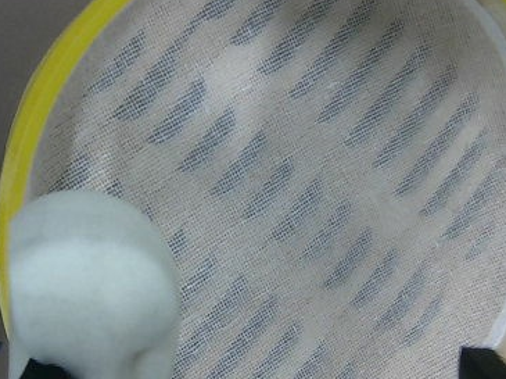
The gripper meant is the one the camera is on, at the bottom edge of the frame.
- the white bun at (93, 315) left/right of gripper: left
